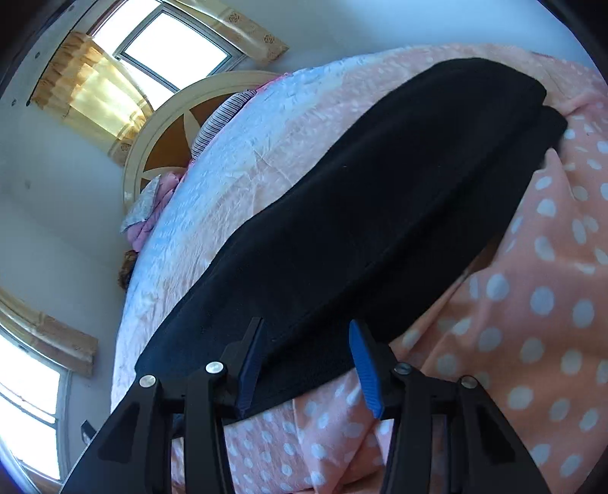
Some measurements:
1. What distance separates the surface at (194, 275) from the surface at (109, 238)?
Looks like 2.150 m.
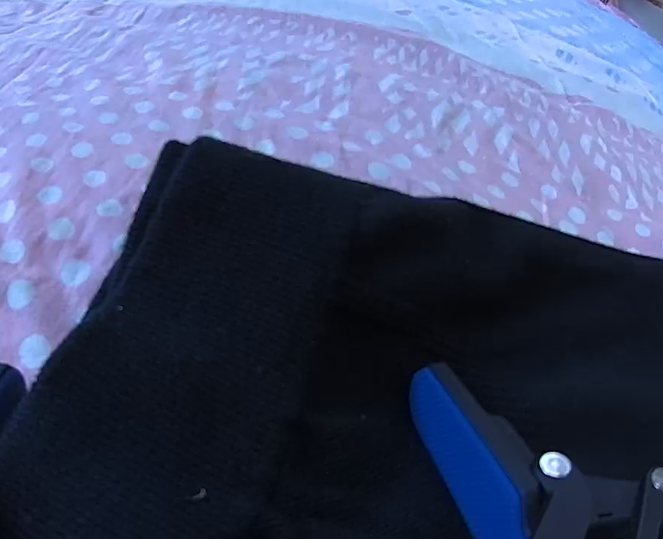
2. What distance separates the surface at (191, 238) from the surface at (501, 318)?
Looks like 0.091 m.
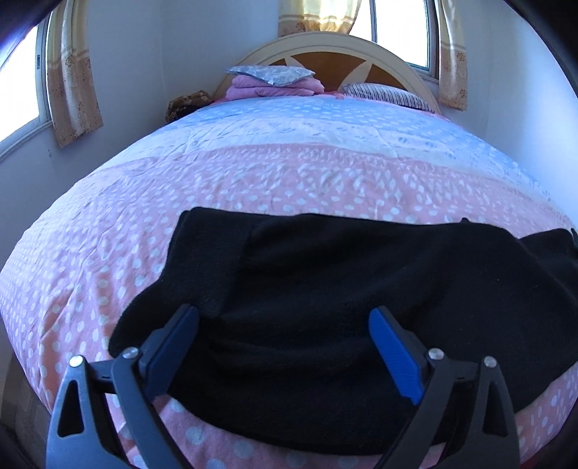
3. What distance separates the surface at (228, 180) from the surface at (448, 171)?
Looks like 0.342 m.
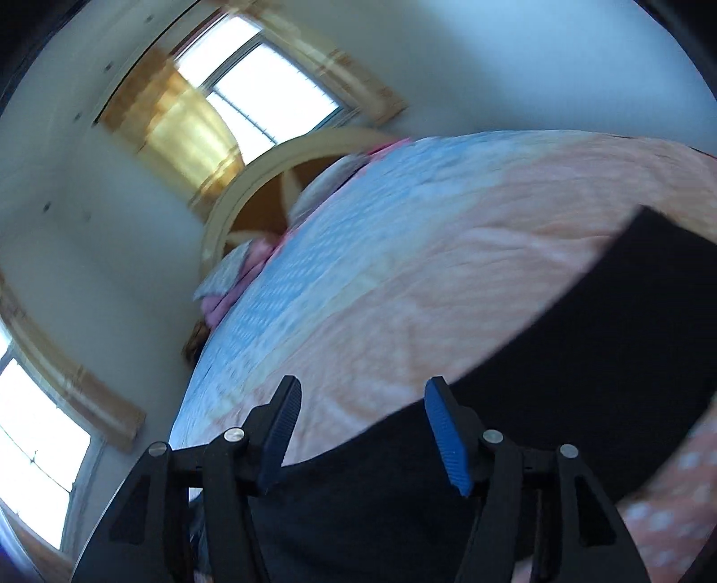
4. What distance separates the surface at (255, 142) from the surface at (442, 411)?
Looks like 2.027 m.
